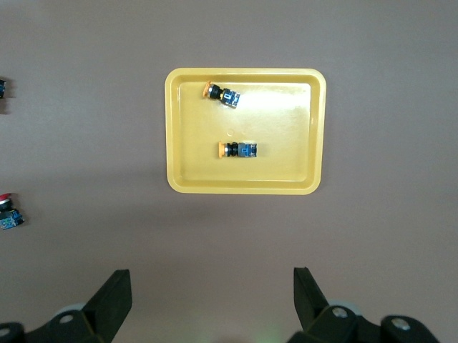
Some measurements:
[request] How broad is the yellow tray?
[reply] 333 millimetres
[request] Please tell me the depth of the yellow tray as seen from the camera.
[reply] 602 millimetres
